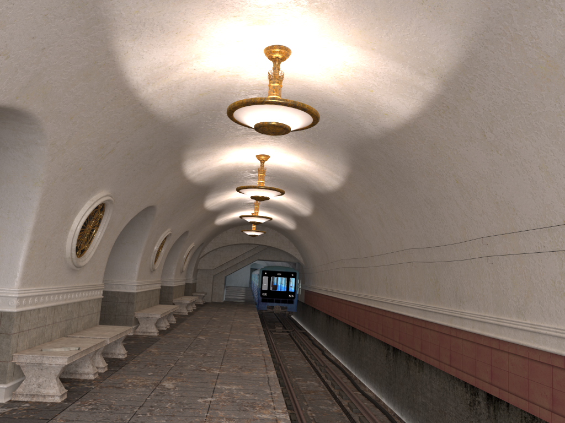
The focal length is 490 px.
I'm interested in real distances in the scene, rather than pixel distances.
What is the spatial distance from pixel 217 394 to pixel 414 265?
419 cm

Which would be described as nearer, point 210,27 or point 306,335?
point 210,27

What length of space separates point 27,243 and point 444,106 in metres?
4.85

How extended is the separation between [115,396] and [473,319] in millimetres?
4619

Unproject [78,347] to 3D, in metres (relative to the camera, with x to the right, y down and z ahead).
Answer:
(-2.49, 1.67, 5.98)

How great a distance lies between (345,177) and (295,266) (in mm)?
21689

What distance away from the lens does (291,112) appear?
4.99 metres

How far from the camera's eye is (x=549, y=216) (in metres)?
4.63

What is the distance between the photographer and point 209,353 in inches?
370

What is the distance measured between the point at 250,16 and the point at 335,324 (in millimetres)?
13399

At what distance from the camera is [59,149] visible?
5.25 meters

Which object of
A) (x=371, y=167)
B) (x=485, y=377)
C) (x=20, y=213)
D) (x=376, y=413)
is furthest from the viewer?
(x=376, y=413)

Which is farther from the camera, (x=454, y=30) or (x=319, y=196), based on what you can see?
(x=319, y=196)

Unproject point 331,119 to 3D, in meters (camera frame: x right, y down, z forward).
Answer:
(0.73, -1.35, 7.19)

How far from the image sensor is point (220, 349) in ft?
32.7

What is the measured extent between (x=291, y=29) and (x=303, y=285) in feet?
69.9

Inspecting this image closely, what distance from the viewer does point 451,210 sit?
6.56m

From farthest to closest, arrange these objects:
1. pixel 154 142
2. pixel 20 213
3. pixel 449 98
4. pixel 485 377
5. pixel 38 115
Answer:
pixel 154 142
pixel 485 377
pixel 20 213
pixel 449 98
pixel 38 115

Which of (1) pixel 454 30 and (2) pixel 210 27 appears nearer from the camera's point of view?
(1) pixel 454 30

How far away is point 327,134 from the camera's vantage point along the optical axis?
310 inches

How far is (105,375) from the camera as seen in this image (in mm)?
6965

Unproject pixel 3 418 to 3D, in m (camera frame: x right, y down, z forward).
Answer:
(-2.73, 2.03, 4.79)

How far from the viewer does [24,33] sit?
3567 millimetres
